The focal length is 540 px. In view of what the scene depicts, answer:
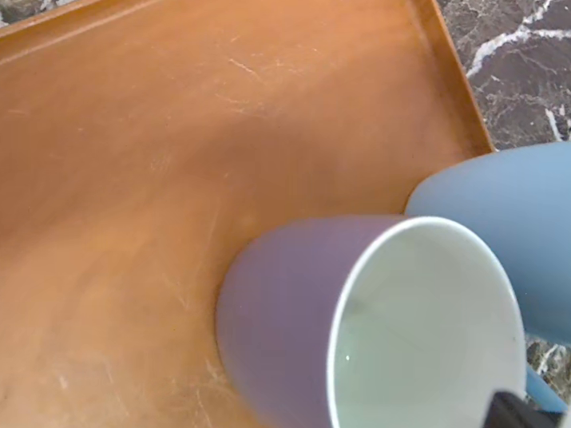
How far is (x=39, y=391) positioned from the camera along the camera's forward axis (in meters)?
0.201

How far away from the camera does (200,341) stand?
0.237 m

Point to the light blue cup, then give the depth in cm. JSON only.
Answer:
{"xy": [530, 235], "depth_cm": 23.0}

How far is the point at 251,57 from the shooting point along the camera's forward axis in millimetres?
248

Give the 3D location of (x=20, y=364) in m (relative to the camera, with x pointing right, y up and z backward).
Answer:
(-0.098, -0.051, -0.197)

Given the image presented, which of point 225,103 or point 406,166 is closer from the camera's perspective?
point 225,103

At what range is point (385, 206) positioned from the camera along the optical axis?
29.3 cm

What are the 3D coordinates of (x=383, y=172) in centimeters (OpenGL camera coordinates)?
(5.0, 2.2, -29.3)

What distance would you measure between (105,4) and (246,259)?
0.379 ft

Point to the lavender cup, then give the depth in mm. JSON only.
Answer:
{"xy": [282, 300], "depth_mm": 195}

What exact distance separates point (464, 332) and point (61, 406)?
154mm

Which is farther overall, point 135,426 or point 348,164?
point 348,164

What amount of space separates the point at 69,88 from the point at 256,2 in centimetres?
9.9

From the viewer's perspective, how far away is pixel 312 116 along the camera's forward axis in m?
0.268

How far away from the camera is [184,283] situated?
23.2cm

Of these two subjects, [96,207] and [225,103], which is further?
[225,103]

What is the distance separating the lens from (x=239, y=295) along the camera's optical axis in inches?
8.79

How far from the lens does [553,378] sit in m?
0.371

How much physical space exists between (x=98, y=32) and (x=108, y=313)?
107mm
